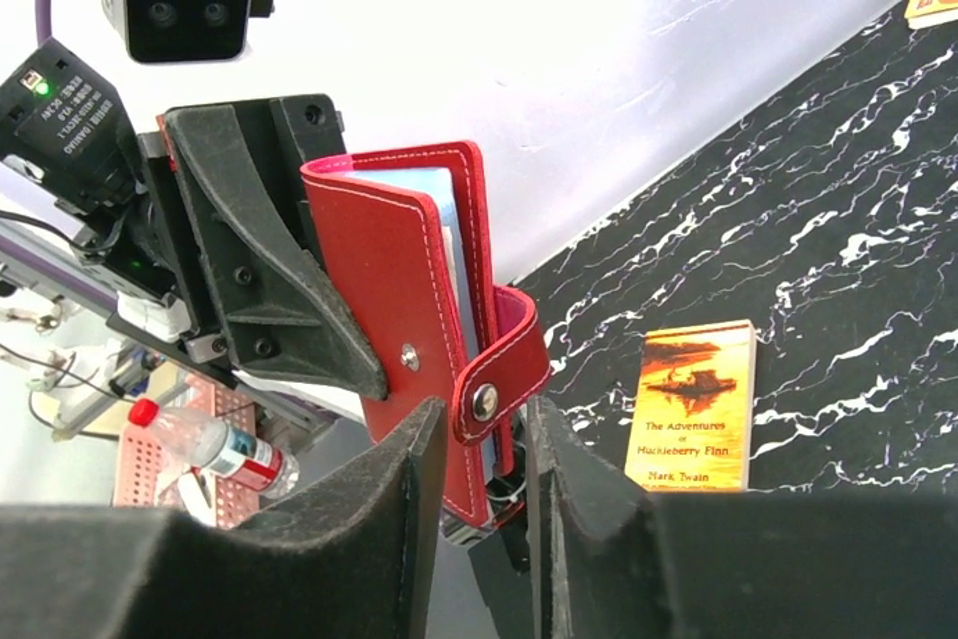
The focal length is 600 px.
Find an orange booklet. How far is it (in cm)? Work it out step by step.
Location: (696, 388)
Endpoints: (636, 401), (750, 408)
Apparent size = √((750 - 636)² + (408 - 401)²) = 114 px
Physical size ≈ 10.5 cm
Distance = focal length · physical size / apparent size = 600 · 10.5 / 114 = 55.3 cm
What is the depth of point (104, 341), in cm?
121.6
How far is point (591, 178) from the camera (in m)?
0.80
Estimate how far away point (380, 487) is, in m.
0.09
